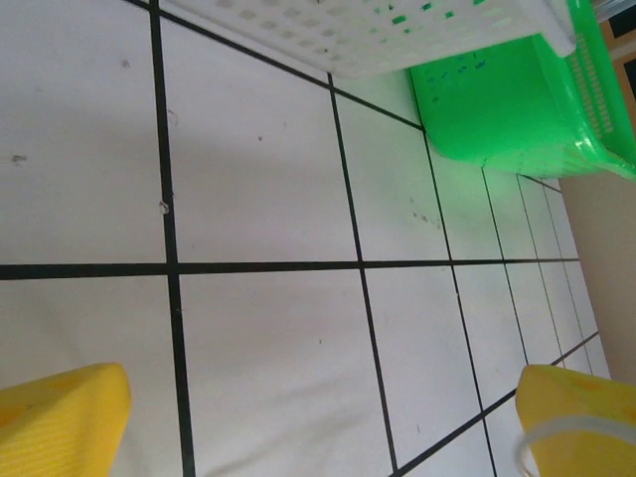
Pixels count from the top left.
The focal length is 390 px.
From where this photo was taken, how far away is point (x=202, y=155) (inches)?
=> The depth is 5.8 inches.
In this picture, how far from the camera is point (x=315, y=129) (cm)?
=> Point (x=315, y=129) sits about 20.0 centimetres away.
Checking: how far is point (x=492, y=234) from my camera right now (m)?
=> Approximately 0.337 metres.
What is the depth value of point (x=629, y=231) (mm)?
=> Roughly 564 millimetres.
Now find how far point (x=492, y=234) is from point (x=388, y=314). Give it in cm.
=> It comes to 17.9 centimetres.
